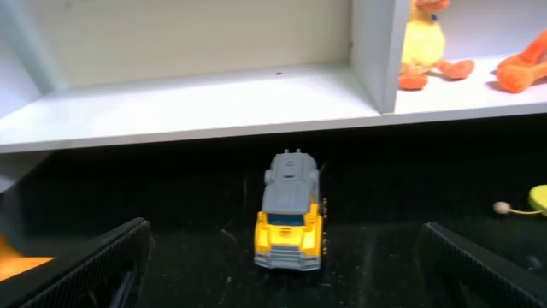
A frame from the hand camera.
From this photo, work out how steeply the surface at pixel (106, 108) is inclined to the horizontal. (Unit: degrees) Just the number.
1
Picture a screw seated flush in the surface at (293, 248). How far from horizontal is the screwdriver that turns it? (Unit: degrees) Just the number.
36
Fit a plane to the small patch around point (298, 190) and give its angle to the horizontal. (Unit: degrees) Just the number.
9
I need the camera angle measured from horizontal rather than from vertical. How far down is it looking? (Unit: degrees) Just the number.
33
